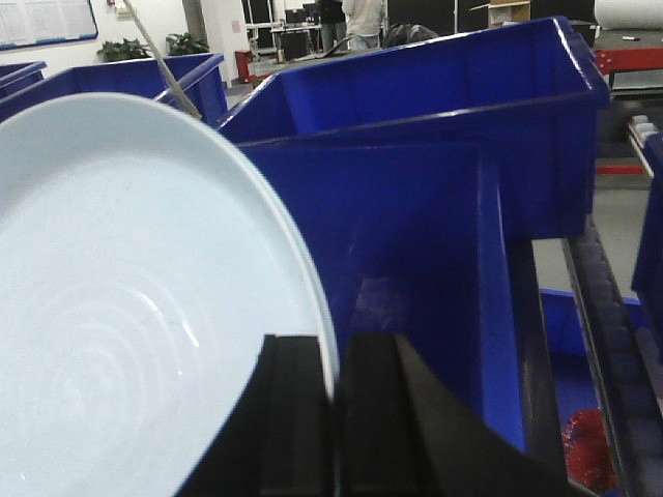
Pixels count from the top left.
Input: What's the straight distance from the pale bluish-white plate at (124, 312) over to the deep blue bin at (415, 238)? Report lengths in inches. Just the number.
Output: 16.9
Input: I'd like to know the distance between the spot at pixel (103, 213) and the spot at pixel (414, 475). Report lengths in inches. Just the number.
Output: 5.6
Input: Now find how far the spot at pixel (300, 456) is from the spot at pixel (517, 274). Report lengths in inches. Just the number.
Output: 20.6
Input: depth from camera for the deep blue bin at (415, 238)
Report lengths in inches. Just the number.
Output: 22.5
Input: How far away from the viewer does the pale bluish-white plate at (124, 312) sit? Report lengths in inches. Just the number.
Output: 6.9
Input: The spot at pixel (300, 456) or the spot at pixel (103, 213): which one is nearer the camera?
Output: spot at pixel (300, 456)
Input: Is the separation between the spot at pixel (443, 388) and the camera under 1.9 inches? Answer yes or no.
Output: no
